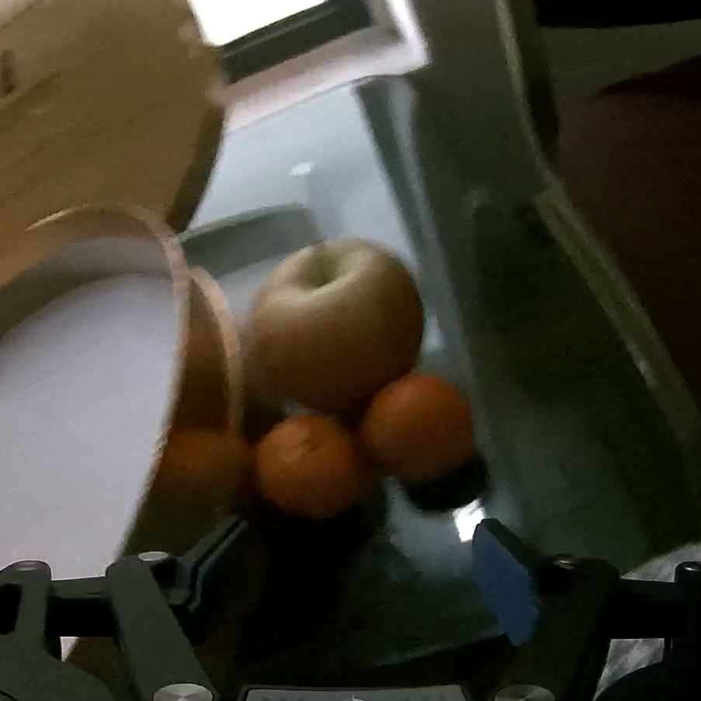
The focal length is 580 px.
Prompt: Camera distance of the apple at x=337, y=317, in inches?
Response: 8.7 in

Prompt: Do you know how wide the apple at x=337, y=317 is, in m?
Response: 0.074 m

